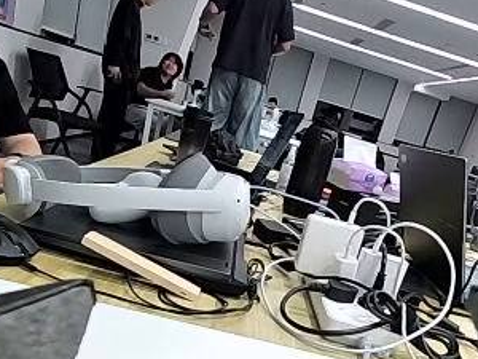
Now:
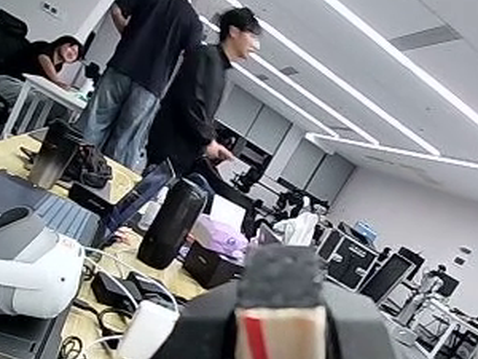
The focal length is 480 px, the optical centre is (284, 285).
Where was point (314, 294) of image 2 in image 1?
moved
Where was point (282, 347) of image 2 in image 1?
moved
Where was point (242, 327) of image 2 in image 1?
moved
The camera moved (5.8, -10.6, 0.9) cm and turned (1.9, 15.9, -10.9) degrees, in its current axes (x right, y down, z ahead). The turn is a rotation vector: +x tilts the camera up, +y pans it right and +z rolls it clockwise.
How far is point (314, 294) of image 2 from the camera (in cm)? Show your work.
Same point in image 1: it moved, so can't triangulate
Depth ≈ 7.2 cm
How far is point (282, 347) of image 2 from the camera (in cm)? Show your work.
Same point in image 1: it moved, so can't triangulate
Depth ≈ 6.8 cm
